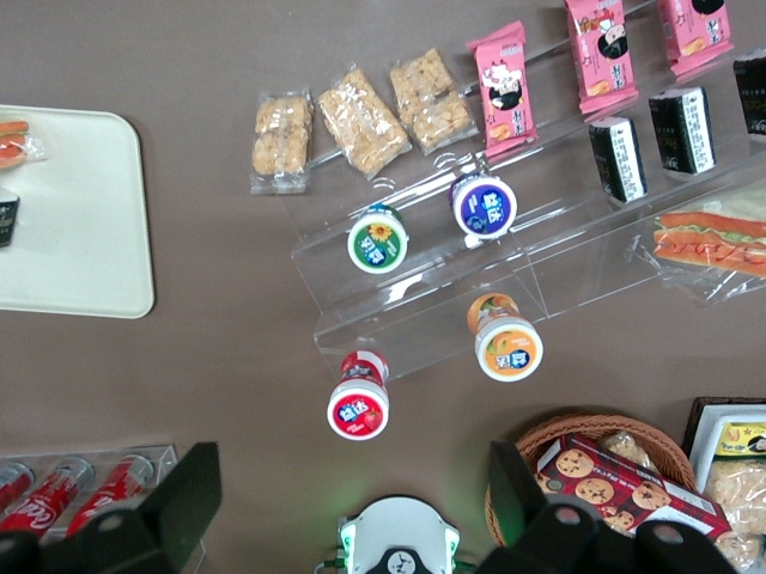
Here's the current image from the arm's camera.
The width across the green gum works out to 5.8cm.
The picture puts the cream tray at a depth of 59.8cm.
